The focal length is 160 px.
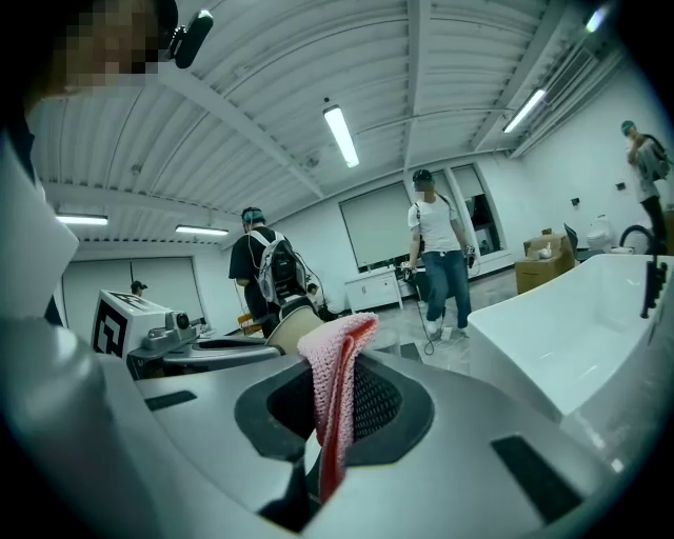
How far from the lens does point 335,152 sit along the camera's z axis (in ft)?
7.578

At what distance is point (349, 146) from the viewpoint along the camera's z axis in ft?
5.990

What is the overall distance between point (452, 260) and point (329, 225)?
284.7cm

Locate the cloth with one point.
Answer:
(335, 371)

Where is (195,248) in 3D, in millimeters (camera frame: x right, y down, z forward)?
(-3965, -539, 3506)

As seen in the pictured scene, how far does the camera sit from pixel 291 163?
208.8 cm

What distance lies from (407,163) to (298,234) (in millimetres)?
2967

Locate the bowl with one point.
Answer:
(285, 321)

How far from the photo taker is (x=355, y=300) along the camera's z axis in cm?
312.3

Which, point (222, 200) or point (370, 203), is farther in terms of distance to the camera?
point (370, 203)

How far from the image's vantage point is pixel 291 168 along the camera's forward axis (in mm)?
2175

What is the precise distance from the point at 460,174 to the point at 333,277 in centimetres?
393.5

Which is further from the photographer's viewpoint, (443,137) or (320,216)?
(320,216)

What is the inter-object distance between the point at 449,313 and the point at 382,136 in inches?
116.90

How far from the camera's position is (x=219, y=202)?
2.560 metres

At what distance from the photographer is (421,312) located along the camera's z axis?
233.8cm

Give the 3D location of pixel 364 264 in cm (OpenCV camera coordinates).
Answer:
(60.7, -8.4, 362.5)

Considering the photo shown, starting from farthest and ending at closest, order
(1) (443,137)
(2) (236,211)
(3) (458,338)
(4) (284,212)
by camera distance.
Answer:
1. (4) (284,212)
2. (2) (236,211)
3. (1) (443,137)
4. (3) (458,338)

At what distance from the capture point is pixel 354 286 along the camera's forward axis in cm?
310.1
